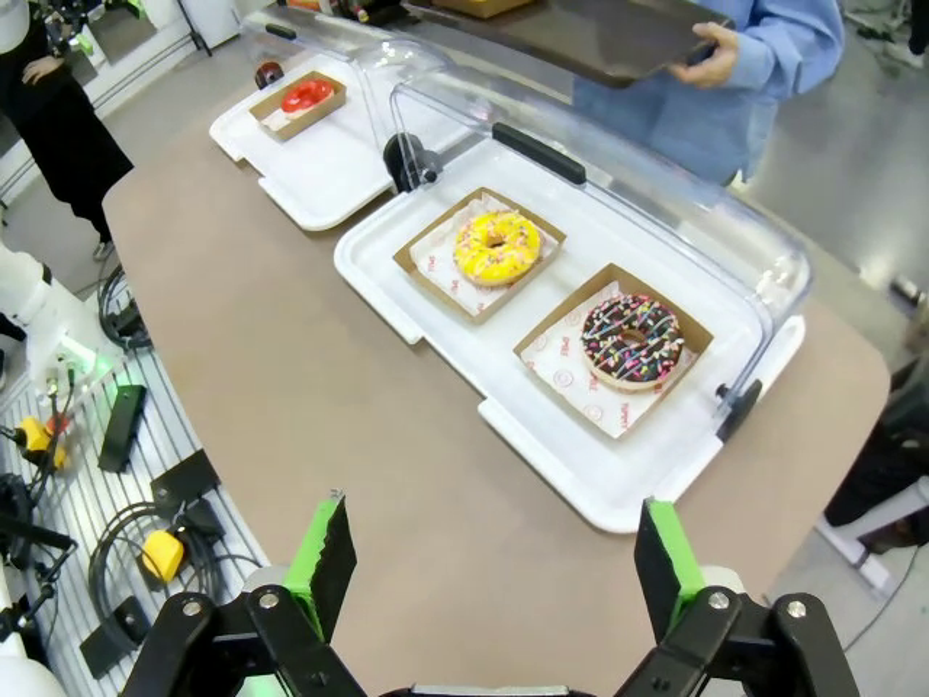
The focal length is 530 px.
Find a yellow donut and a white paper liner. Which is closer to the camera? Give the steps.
Yellow donut: pixel (498, 246), depth ≈ 55.4 cm
White paper liner: pixel (553, 356), depth ≈ 50.0 cm
Depths: 50.0 < 55.4
Closer: white paper liner
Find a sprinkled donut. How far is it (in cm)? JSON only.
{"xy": [630, 337], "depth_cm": 45.8}
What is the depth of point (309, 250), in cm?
63.6
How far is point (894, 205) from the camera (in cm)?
160.9
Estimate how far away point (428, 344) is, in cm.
53.7
